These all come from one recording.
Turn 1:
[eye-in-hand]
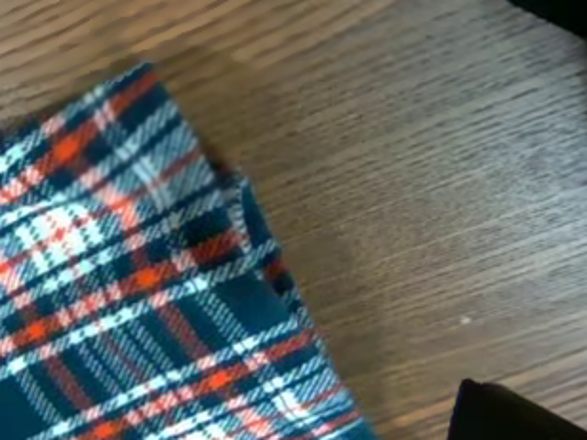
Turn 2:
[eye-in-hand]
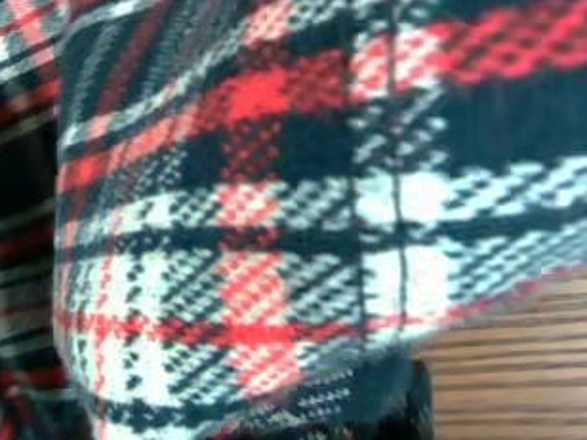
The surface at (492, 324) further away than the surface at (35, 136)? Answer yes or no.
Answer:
yes
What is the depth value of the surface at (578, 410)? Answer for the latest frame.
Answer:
0.187 m from the camera.
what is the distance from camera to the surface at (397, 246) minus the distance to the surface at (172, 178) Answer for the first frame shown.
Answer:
Roughly 0.045 m farther from the camera.
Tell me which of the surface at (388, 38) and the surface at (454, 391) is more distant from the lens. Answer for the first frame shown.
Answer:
It's the surface at (454, 391).
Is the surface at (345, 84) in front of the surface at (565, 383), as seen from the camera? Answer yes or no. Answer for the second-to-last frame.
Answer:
yes
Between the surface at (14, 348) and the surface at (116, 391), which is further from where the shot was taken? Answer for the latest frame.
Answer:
The surface at (14, 348) is the farther one.
